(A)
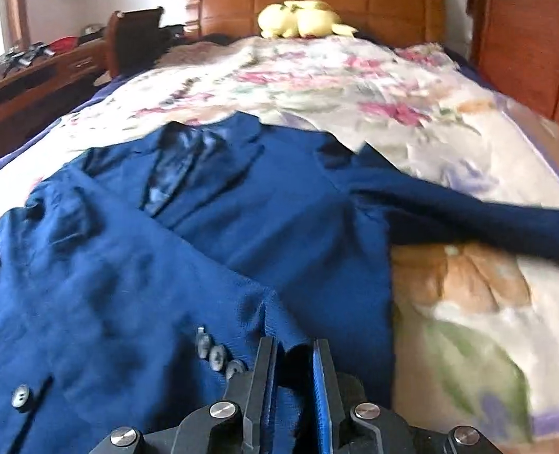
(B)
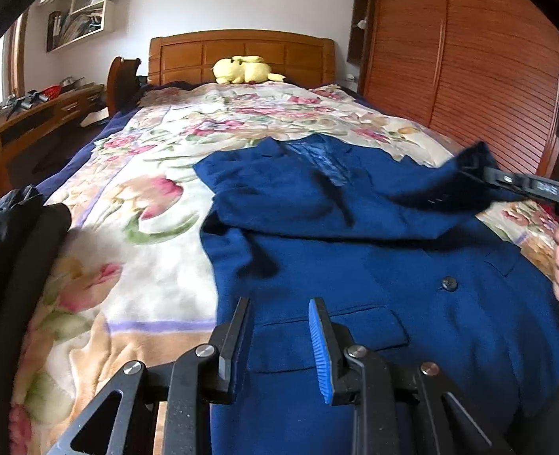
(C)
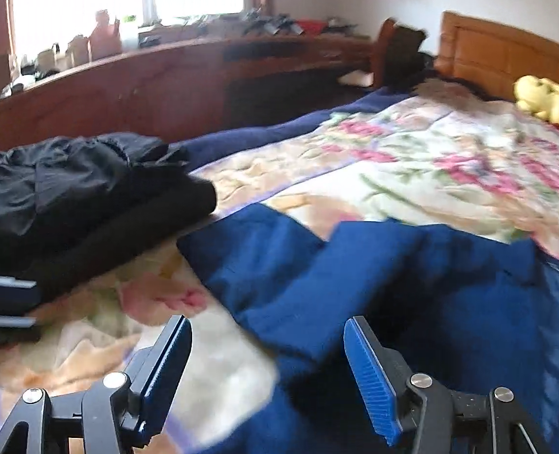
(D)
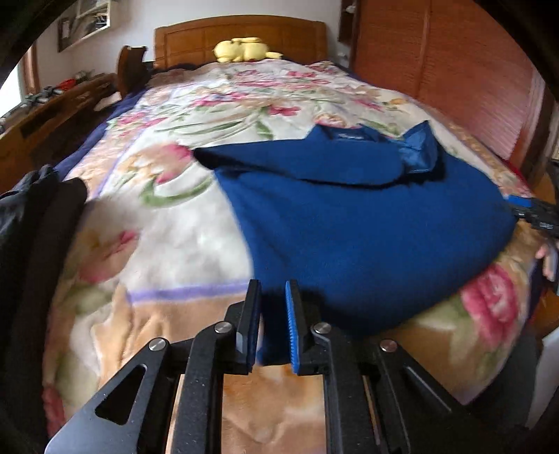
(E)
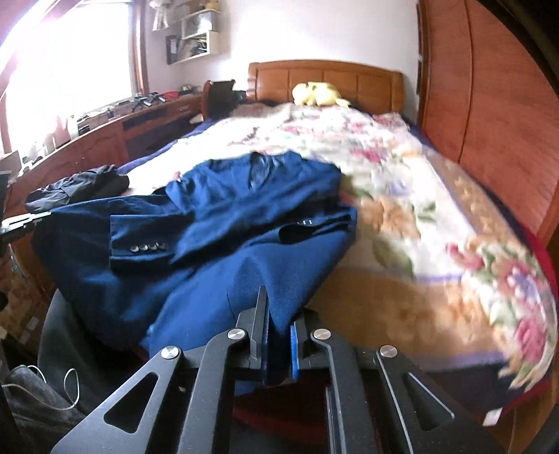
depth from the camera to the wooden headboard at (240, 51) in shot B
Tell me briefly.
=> About 1.487 m from the camera.
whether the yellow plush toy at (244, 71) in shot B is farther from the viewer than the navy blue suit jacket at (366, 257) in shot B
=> Yep
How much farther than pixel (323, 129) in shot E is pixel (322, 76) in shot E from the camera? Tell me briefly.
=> Roughly 0.433 m.
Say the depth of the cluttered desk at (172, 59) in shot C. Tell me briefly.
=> It's 0.919 m away.
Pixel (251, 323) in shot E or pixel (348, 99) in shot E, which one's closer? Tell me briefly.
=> I'd say pixel (251, 323) in shot E.
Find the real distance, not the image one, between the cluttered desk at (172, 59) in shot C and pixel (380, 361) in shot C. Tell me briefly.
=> Approximately 1.137 m.
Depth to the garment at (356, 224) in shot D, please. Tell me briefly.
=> Maybe 0.172 m.
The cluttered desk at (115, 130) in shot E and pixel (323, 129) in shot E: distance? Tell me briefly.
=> roughly 1.339 m
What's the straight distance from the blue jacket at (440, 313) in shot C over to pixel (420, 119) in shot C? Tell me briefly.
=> That's roughly 0.812 m.
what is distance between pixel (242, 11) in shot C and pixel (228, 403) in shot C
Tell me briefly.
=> approx 1.947 m
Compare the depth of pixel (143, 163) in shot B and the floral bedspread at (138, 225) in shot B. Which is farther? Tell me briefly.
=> It's pixel (143, 163) in shot B.
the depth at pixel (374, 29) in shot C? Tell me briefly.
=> Maybe 1.708 m.
